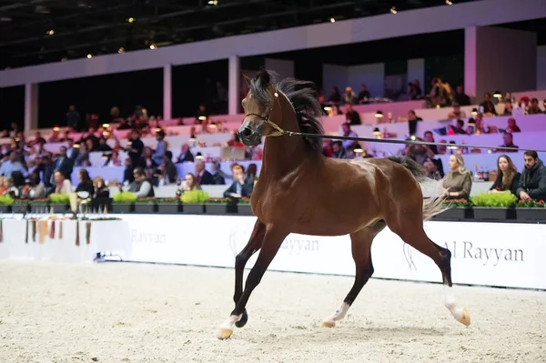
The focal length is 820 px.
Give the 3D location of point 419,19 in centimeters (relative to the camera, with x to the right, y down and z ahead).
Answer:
(376, -418, 2109)

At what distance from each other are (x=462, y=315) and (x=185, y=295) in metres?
3.89

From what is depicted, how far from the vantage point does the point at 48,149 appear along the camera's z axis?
25.3 metres

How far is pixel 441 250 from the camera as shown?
26.7 feet

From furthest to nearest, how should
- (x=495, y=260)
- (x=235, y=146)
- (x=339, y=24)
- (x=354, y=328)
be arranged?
(x=339, y=24)
(x=235, y=146)
(x=495, y=260)
(x=354, y=328)

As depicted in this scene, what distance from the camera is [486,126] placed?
51.4ft

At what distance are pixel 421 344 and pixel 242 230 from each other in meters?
6.77

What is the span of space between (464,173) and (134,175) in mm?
8489

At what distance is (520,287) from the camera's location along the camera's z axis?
35.0ft

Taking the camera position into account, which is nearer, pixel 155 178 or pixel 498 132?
pixel 498 132

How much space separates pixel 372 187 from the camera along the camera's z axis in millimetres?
7969

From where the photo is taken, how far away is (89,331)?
7.41 meters

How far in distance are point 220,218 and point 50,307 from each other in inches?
195

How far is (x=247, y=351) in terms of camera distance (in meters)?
6.50

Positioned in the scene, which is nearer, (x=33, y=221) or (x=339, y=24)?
(x=33, y=221)

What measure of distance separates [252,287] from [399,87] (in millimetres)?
21214

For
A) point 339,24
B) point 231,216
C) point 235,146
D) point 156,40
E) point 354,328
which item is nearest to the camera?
point 354,328

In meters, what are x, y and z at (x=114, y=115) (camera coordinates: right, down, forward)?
(-5.65, -2.36, 29.11)

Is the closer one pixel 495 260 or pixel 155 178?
pixel 495 260

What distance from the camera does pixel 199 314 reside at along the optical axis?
28.3 ft

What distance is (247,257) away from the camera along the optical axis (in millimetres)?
7438

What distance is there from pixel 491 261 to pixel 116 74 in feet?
78.9

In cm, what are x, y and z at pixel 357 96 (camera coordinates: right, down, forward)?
(236, -238, 2297)
